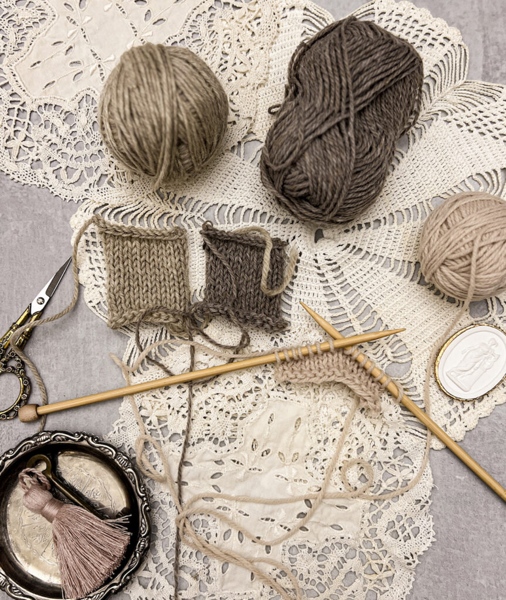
need width of the beige ball of yarn at (162, 112)
Give it in centimeters. -> 8.0
How long is the ball of yarn at (342, 119) physically? Give it in centimeters. -> 11.9
Looking at the picture, what's the actual width of the brown knit swatch at (146, 275)? Give it in centimeters. -> 5.3
The ball of yarn at (342, 119) — how wide is it in reality? Give it in centimeters. -> 6.9
For my lab report, what is the width of the scissor blade? Give it in centimeters. -> 0.7
Need the knit swatch at (333, 372)'s length. Give it in centimeters. -> 6.7
From where this photo was taken, how far away is the brown knit swatch at (146, 275)? Give it in centimeters. -> 38.5
So how far away from us is the scissor blade in this picture? Give it in centimeters. -> 38.7
